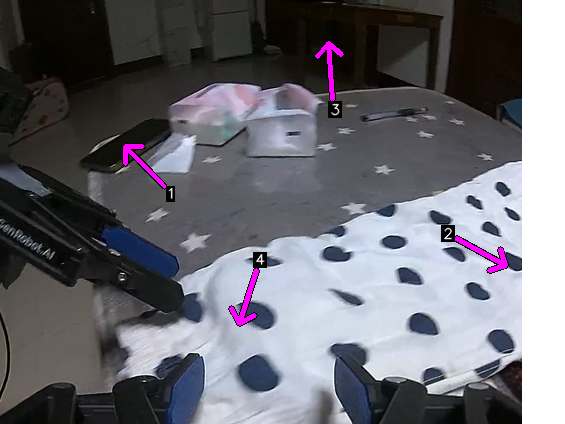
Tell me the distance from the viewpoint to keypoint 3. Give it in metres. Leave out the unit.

3.972

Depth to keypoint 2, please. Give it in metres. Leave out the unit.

0.270

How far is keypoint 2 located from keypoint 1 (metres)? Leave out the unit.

0.493

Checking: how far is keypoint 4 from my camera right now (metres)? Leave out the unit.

0.208

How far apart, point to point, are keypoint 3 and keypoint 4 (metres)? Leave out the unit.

4.328

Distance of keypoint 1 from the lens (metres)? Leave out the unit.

0.523

